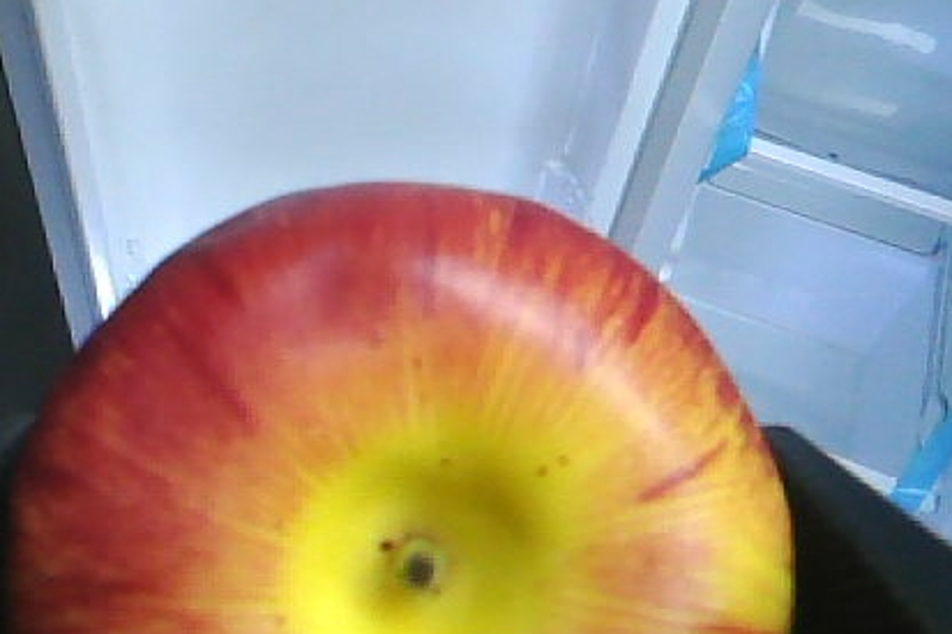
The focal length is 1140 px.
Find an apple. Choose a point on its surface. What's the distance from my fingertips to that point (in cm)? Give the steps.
Where the fingertips would meet: at (394, 499), depth ~ 12.0 cm
Apple: at (404, 489), depth ~ 9.5 cm
Ahead = object depth - fingertip depth = 9.5 - 12.0 = -2.5 cm
Right of the fingertips ~ 0.1 cm
Down from the fingertips ~ -0.7 cm
Total distance = sqrt(ahead**2 + right**2 + down**2) = sqrt((-2.5)**2 + 0.1**2 + (-0.7)**2) = 2.6 cm
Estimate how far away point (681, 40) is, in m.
0.620
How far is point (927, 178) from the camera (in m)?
1.231
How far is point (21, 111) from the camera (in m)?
0.551
